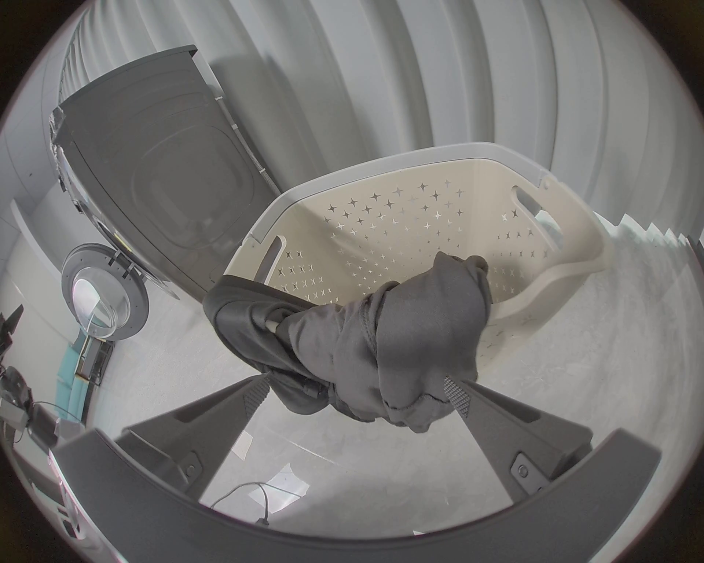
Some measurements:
Input: From this vantage point, how far off is the spot at pixel (486, 152), in centimetres?
Output: 20.6 centimetres.
Input: Depth to the spot at pixel (376, 148), please. Answer in centimetres.
Output: 53.0 centimetres.
Input: Tell me the distance from the camera to the spot at pixel (280, 197). Answer in centimetres.
Output: 30.0 centimetres.
